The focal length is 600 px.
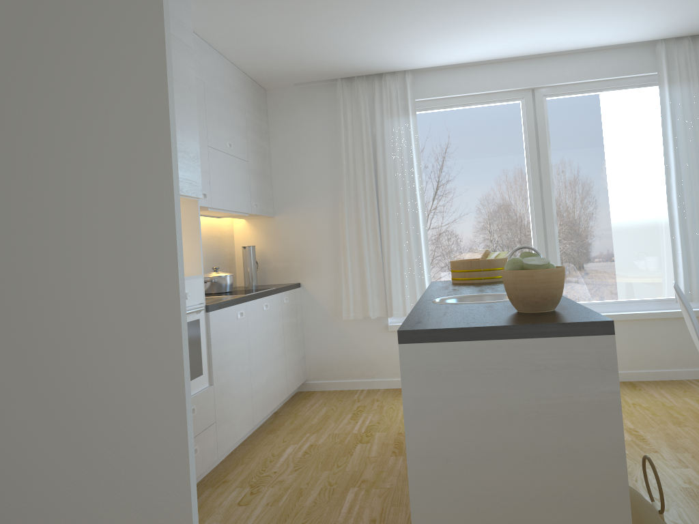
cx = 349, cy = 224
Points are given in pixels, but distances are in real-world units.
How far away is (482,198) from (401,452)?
2413 millimetres

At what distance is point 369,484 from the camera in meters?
3.09

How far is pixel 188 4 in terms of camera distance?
343cm

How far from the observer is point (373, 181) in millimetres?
5182

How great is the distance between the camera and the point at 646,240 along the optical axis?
4944mm

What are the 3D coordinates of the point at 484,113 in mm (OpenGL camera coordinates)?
(1163, 952, -5210)

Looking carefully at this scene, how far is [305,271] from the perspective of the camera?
17.5ft

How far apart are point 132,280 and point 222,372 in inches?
106

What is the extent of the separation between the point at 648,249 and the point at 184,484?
4.84 meters

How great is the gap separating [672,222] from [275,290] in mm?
3178

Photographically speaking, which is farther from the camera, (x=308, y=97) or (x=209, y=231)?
(x=308, y=97)

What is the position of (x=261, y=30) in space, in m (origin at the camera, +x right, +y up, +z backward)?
(-0.59, 1.29, -4.02)

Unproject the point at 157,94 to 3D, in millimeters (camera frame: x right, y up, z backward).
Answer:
(-305, 205, -959)

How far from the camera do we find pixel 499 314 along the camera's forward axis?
199 cm

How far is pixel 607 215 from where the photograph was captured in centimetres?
501

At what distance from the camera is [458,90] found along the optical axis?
5.16 meters

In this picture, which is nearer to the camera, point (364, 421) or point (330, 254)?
point (364, 421)

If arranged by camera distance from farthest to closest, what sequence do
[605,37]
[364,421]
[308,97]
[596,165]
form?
1. [308,97]
2. [596,165]
3. [605,37]
4. [364,421]

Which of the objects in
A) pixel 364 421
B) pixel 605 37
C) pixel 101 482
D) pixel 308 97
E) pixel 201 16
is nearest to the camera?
pixel 101 482

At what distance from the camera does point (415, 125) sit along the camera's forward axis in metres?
5.20

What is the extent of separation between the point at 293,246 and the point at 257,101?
4.27 ft

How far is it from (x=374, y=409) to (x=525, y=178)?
2.29 metres
